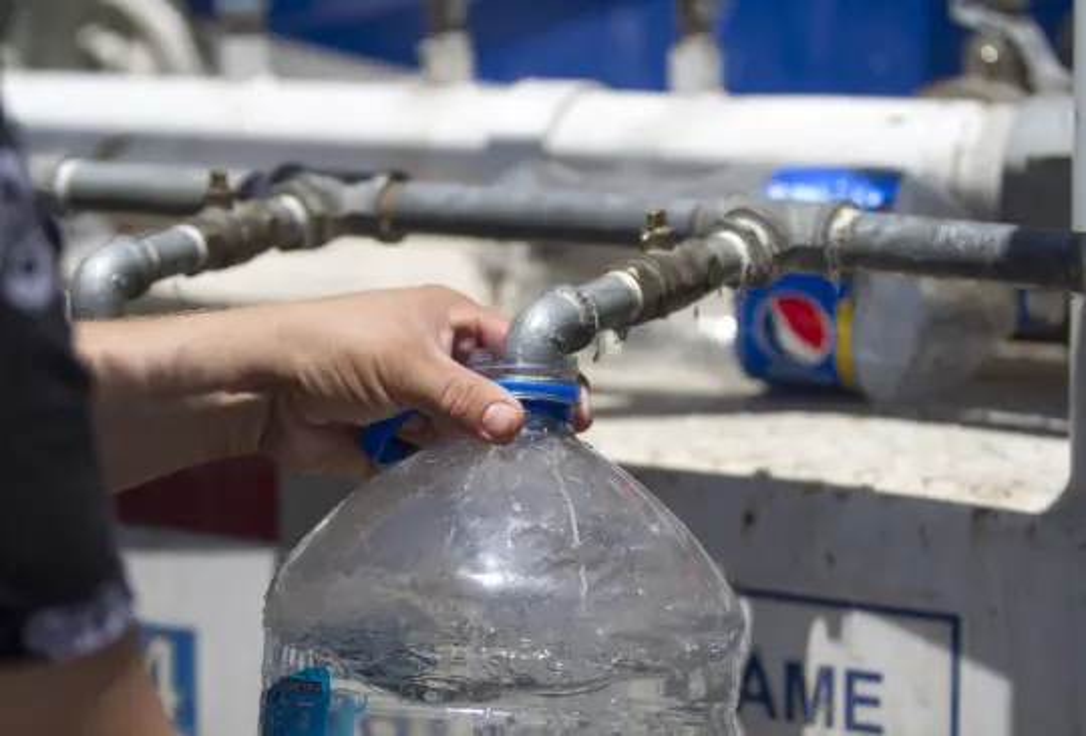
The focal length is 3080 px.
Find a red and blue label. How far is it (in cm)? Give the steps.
Location: (807, 300)
Opposite edges: (781, 385), (841, 169)
Span in the image = sqrt((841 - 781)^2 + (385 - 169)^2) = 224 px
Real span: about 11.3 cm
Depth = focal length * real span / span in the image = 3080 * 11.3 / 224 = 155.4 cm
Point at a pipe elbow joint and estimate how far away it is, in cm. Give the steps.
Location: (552, 326)
Opposite edges: (503, 352), (592, 306)
Span in the image = sqrt((592 - 503)^2 + (352 - 306)^2) = 100 px
Real span: about 4.1 cm
Depth = focal length * real span / span in the image = 3080 * 4.1 / 100 = 126.3 cm
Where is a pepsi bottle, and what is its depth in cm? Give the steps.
Location: (869, 306)
Opposite edges: (737, 294), (1018, 322)
Span in the image = sqrt((1018 - 737)^2 + (322 - 294)^2) = 282 px
Real span: about 14.5 cm
Depth = focal length * real span / span in the image = 3080 * 14.5 / 282 = 158.4 cm
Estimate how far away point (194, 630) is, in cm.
155.9
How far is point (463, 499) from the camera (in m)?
1.315
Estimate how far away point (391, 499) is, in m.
1.339
